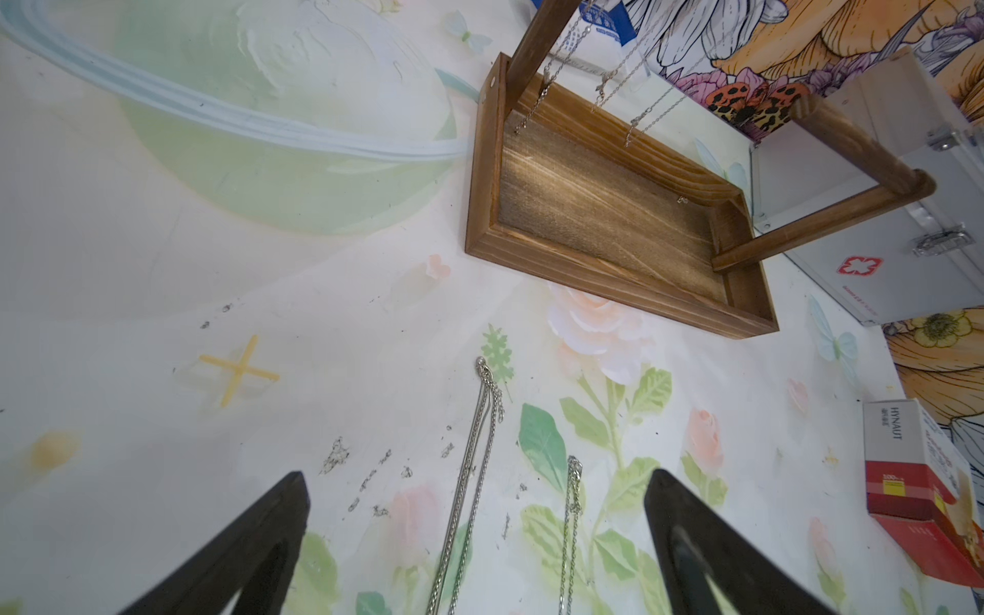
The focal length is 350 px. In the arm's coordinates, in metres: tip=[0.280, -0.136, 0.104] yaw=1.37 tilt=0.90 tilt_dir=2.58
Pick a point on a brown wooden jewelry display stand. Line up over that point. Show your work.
Brown wooden jewelry display stand: pixel (596, 214)
Spot straight below the gripper: (402, 465)
Offset right in the image ≈ 0.159 m
Offset up in the image ≈ 0.187 m
Image right, in the arm's axes = (cos(yaw), sin(yaw)) = (cos(1.37), sin(1.37)) = (0.199, 0.980)
Image up, in the arm's axes = (-sin(yaw), cos(yaw)) = (-0.980, 0.199)
Move = offset right * image right + offset up * image up = 0.159 * (0.199, 0.980) + 0.187 * (-0.980, 0.199) = (-0.152, 0.193) m
New position = tip + move = (0.280, -0.136) + (-0.152, 0.193) = (0.128, 0.057) m
Distance to move = sqrt((-0.152)^2 + 0.193^2) = 0.246 m
Lined up already (within 0.02 m)? 0.246 >= 0.02, so no
